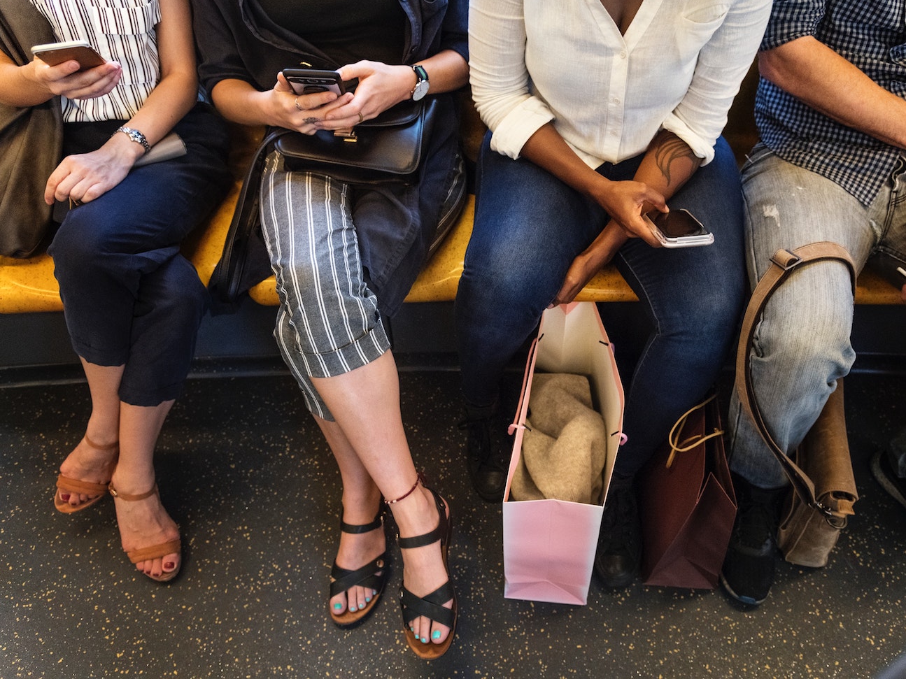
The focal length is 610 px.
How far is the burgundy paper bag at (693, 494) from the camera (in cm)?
123.3
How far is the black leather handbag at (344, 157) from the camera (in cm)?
125.2
